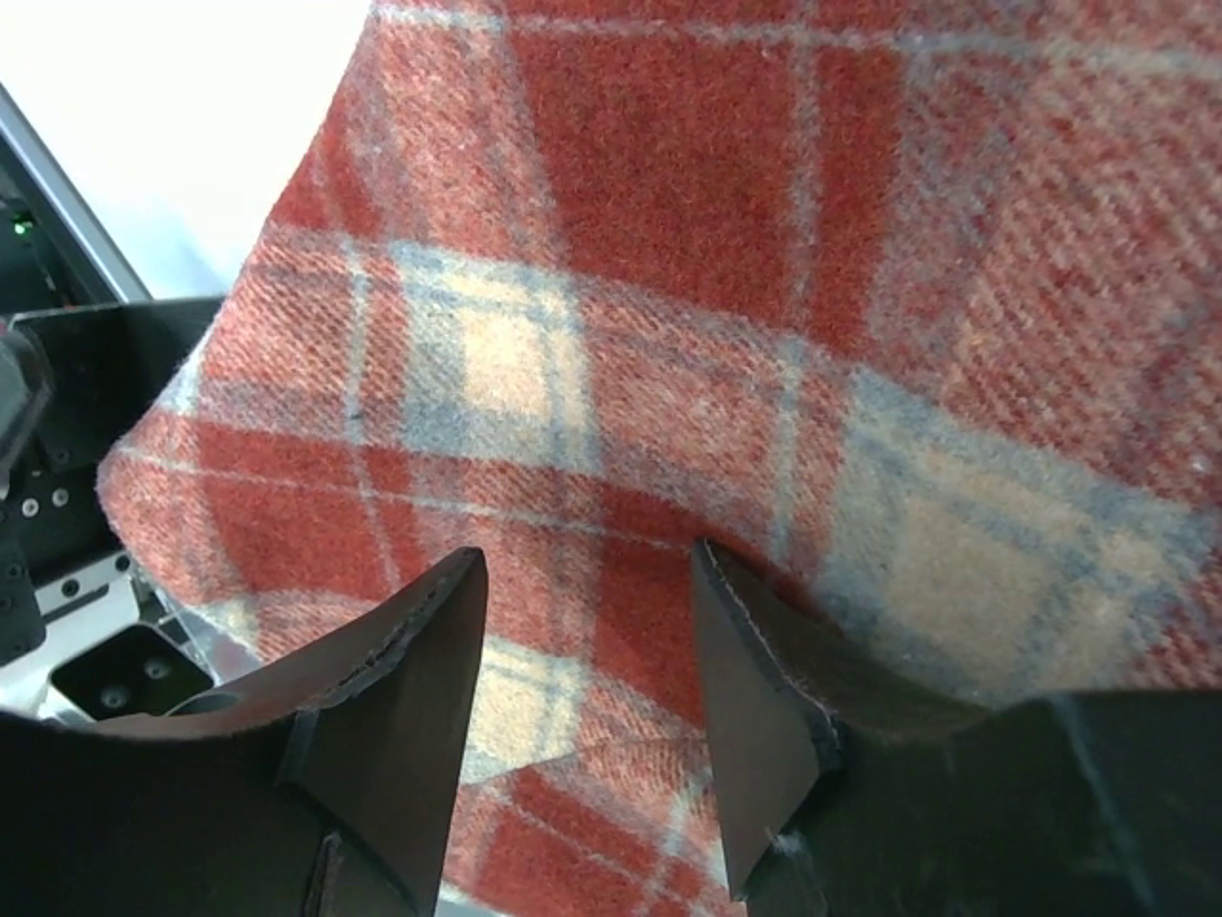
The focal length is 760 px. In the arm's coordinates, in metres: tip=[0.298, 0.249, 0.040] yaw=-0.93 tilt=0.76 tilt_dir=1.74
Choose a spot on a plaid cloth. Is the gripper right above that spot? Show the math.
Plaid cloth: pixel (833, 287)
Where the gripper would land: (592, 558)
Offset right in the image ~ 0.039 m
Offset up in the image ~ 0.062 m
Image right, in the arm's axes = (cos(yaw), sin(yaw)) = (cos(-0.93), sin(-0.93)) = (0.598, -0.802)
Image up, in the arm's axes = (-sin(yaw), cos(yaw)) = (0.802, 0.598)
Move = offset right * image right + offset up * image up = 0.039 * (0.598, -0.802) + 0.062 * (0.802, 0.598) = (0.073, 0.006) m
Target = tip + move = (0.298, 0.249) + (0.073, 0.006) = (0.371, 0.255) m
Distance to move = sqrt(0.073**2 + 0.006**2) = 0.073 m
Lined up (within 0.02 m)? 0.073 >= 0.02, so no
